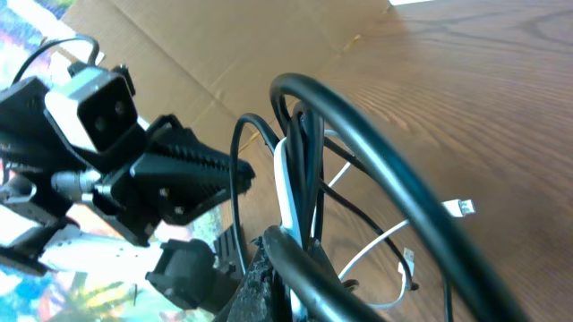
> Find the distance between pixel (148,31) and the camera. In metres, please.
Approximately 0.792 metres
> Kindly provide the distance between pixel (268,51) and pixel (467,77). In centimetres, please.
Approximately 56.9 centimetres
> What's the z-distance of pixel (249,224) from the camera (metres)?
Approximately 0.658 metres
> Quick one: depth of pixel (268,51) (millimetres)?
Approximately 883 millimetres
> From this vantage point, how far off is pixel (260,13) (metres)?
Approximately 0.838 metres
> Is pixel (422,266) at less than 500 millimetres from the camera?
Yes
